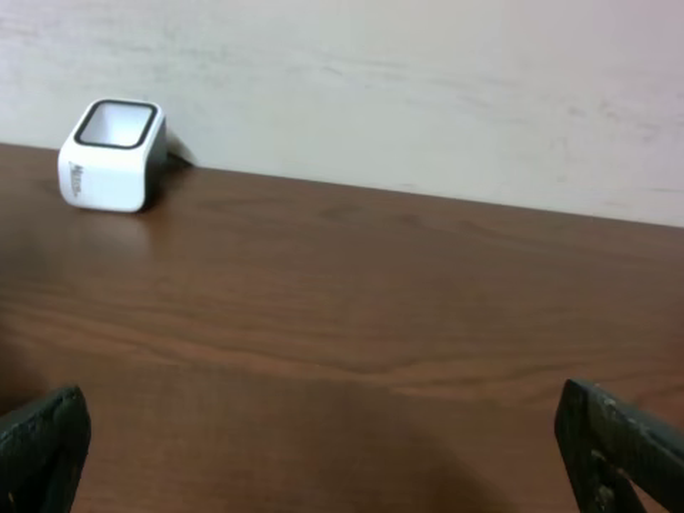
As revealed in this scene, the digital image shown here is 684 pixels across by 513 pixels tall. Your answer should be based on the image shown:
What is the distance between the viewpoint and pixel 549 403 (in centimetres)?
33.2

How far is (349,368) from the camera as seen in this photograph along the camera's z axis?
0.332 metres

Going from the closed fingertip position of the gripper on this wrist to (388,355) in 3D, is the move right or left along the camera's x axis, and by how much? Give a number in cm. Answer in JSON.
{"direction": "right", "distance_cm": 4.0}

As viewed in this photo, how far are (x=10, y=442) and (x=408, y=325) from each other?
33.2cm

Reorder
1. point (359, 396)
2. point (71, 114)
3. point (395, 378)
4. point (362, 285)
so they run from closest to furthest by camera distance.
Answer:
point (359, 396), point (395, 378), point (362, 285), point (71, 114)

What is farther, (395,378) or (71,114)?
(71,114)

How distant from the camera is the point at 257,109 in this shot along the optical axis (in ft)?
1.813

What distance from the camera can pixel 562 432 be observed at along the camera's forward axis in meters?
0.097

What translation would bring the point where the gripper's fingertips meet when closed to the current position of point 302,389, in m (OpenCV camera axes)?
(-0.021, 0.055, 0.214)

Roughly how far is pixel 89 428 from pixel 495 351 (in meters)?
0.329

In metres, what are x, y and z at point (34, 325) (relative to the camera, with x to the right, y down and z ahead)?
(-0.221, 0.050, 0.318)

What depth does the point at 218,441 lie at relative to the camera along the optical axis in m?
0.265

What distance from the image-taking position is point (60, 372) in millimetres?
288

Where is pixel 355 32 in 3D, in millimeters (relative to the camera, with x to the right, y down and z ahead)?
(14, -247, 508)

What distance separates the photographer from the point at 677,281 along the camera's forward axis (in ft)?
1.685

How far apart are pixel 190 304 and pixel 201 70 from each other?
30.8 cm

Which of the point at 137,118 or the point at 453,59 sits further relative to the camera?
the point at 453,59

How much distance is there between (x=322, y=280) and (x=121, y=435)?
0.692 ft

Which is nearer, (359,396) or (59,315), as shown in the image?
(359,396)

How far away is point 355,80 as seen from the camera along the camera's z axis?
0.535 meters

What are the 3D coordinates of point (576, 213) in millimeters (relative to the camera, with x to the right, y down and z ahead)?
(308, -57, 624)

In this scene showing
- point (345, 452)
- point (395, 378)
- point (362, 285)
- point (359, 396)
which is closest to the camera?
point (345, 452)

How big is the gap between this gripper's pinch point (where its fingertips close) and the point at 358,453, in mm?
198

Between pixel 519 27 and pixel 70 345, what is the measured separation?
20.75 inches

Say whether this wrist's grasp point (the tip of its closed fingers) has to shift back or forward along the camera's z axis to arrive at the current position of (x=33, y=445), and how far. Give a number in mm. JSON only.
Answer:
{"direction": "back", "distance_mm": 20}

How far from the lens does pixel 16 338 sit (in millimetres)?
305

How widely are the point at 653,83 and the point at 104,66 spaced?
2.074ft
